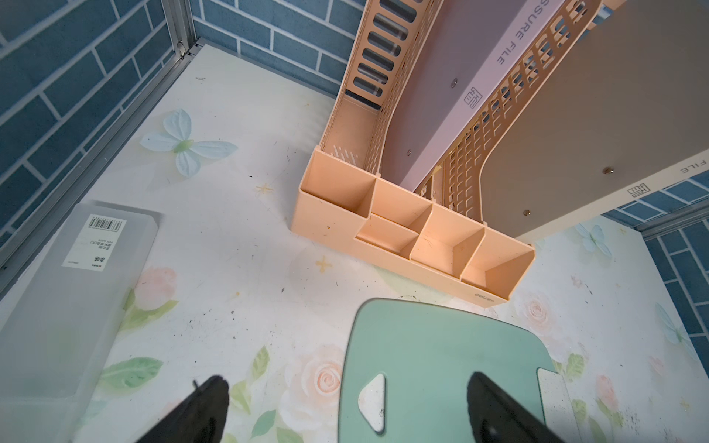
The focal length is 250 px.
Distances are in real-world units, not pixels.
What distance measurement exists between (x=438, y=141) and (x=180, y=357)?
342 mm

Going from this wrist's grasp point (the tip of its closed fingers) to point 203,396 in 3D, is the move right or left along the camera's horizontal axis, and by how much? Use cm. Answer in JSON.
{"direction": "left", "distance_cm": 4.4}

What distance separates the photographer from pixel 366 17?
0.39 m

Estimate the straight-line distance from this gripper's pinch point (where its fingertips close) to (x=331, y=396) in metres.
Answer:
0.22

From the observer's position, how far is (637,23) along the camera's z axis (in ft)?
0.93

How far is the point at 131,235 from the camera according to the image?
0.876 feet

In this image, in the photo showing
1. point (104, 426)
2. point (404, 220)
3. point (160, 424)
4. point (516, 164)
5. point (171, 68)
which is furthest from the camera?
point (171, 68)

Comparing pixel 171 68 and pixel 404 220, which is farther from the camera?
pixel 171 68

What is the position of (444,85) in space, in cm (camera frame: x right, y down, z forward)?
(10.3, -14.9, 26.0)

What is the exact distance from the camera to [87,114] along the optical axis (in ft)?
1.16

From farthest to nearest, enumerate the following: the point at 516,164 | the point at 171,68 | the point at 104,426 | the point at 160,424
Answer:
the point at 171,68 > the point at 516,164 > the point at 104,426 > the point at 160,424

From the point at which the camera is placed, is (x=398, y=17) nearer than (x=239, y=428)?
No

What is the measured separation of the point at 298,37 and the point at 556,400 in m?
0.71

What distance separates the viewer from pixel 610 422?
0.38 m

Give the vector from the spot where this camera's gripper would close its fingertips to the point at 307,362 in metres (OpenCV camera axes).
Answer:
(-0.046, 0.086, 0.194)

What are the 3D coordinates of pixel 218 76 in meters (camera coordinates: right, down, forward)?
(-0.224, -0.261, 0.433)

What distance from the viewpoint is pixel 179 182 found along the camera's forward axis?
33.4 cm

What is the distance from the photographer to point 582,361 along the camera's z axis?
413 mm

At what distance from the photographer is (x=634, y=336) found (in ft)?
1.57

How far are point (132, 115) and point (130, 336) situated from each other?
34.7 centimetres

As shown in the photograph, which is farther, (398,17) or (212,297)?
(398,17)

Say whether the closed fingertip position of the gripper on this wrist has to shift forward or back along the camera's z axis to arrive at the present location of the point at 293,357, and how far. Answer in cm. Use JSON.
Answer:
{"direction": "forward", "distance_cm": 19.2}

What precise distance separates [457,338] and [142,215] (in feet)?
1.40

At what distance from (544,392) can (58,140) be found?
746mm

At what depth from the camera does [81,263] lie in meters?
0.24

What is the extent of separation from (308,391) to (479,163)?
1.277ft

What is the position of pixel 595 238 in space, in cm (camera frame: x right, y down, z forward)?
(57.5, 0.2, 57.4)
